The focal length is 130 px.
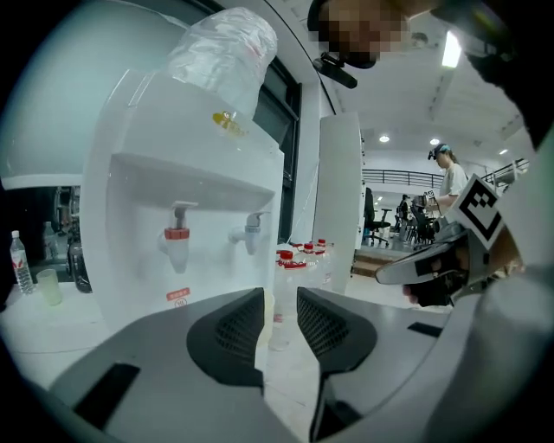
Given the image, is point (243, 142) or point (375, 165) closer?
point (243, 142)

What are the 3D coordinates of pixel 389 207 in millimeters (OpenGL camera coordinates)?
(5954, 761, -5652)

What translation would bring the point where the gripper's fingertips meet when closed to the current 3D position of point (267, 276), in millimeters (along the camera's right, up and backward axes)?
(-29, -65, -159)

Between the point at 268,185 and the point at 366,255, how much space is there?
85.58 inches

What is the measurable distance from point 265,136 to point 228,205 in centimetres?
13.8

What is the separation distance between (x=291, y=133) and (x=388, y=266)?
1.659 m

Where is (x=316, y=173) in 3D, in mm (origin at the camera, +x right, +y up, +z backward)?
(396, 493, -1261)

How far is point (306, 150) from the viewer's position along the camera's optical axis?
1.322 m

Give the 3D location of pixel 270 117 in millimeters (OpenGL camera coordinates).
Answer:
(-77, 1120, -1178)

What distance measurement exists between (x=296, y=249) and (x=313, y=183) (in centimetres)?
73.7

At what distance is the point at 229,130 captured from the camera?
146 mm

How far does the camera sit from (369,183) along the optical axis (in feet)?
20.441

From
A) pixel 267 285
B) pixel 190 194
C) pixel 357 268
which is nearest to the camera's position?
pixel 190 194

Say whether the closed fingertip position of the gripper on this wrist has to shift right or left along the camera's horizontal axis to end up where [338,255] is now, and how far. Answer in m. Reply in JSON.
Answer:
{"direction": "right", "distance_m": 0.565}

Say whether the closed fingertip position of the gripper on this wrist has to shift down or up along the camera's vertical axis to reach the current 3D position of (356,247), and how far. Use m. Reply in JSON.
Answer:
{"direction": "down", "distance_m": 0.347}

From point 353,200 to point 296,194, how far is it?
0.585m

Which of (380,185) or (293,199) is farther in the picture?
(380,185)

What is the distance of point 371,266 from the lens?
1.558m

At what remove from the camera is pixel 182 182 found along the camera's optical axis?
122 millimetres

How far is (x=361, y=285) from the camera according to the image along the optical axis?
4.056ft

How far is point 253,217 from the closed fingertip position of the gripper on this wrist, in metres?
0.109

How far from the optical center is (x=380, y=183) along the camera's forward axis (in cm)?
588.4

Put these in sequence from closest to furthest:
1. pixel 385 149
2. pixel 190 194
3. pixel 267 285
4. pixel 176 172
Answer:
pixel 176 172 < pixel 190 194 < pixel 267 285 < pixel 385 149

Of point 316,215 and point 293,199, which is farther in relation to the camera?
point 293,199

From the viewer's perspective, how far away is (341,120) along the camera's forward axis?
110.9 cm

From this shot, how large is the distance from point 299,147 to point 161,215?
1554 millimetres

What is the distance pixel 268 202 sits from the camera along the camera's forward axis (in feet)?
0.846
